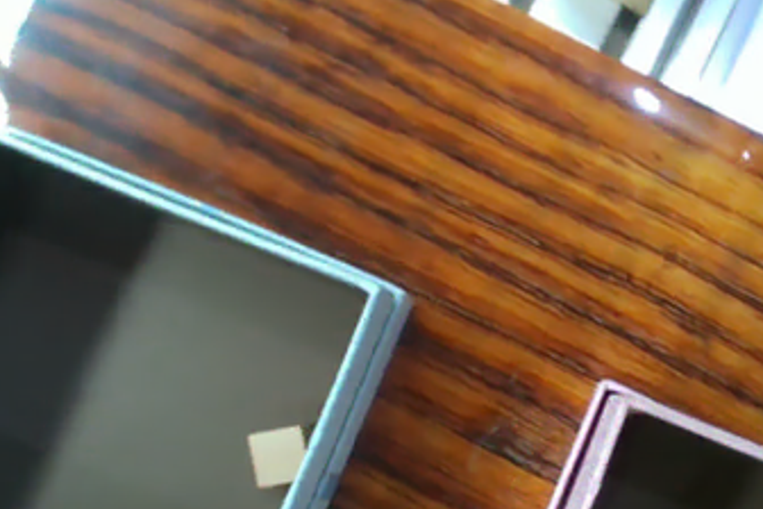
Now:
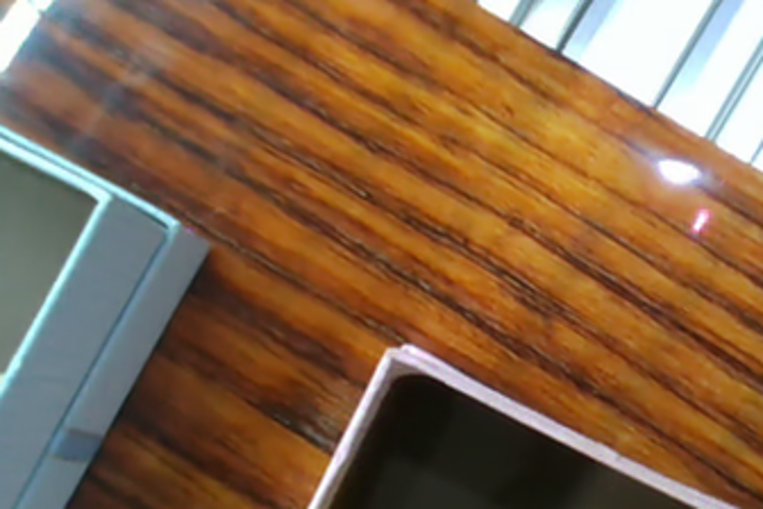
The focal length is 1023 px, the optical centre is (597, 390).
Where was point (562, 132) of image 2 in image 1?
[704, 173]
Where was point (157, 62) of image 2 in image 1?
[345, 139]
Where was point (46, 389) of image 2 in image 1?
[324, 450]
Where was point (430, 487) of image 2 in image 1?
[621, 494]
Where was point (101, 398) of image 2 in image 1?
[345, 445]
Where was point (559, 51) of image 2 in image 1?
[695, 99]
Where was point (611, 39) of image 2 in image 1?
[744, 79]
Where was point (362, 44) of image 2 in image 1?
[523, 108]
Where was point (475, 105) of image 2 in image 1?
[628, 155]
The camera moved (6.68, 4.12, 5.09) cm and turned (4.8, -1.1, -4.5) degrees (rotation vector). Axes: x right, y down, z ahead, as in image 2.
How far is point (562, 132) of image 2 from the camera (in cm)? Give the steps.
Same point in image 1: (704, 173)
Lens distortion: small
With the camera's turn undone = (704, 173) rotated by (-4.8, 1.1, 4.5) degrees = (735, 270)
Parallax in x = 735 − 562 = 173 px
Pixels from centre = 735 − 597 = 138 px
Depth = (focal length × move right − pixels from centre × move ahead) / parallax = (1023 × 6.68 − 138 × 5.09) / 173 = (6833.64 − 702.42) / 173 = 6131.22 / 173 = 35.4 cm
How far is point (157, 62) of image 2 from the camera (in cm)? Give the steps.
Same point in image 1: (345, 139)
Lens distortion: small
With the camera's turn undone = (345, 139) rotated by (-4.8, 1.1, 4.5) degrees = (387, 211)
Parallax in x = 387 − 157 = 230 px
Pixels from centre = 387 − 597 = -210 px
Depth = (focal length × move right − pixels from centre × move ahead) / parallax = (1023 × 6.68 − (-210) × 5.09) / 230 = (6833.64 − (-1068.9)) / 230 = 7902.54 / 230 = 34.4 cm
